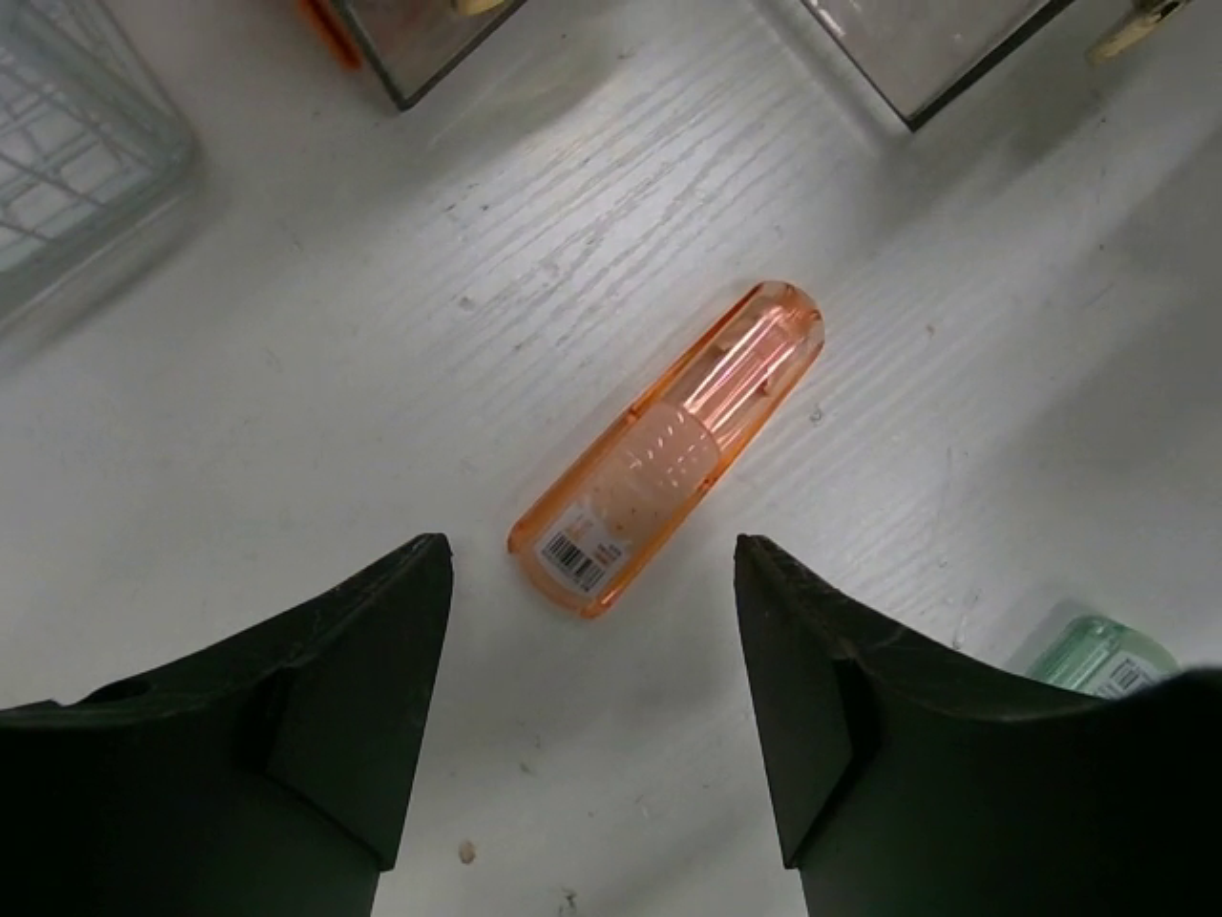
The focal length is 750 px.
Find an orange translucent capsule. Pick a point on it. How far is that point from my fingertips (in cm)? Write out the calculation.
Where the fingertips would meet: pixel (586, 550), depth ~ 14.9 cm
Orange translucent capsule: pixel (634, 486), depth ~ 15.7 cm
Forward = object depth - fingertip depth = 15.7 - 14.9 = 0.8 cm
Right of the fingertips ~ 1.0 cm
Down from the fingertips ~ -1.3 cm
Straight-line distance = sqrt(forward**2 + right**2 + down**2) = sqrt(0.8**2 + 1.0**2 + (-1.3)**2) = 1.8 cm
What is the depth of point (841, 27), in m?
0.165
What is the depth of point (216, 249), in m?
0.164
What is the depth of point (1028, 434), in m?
0.171
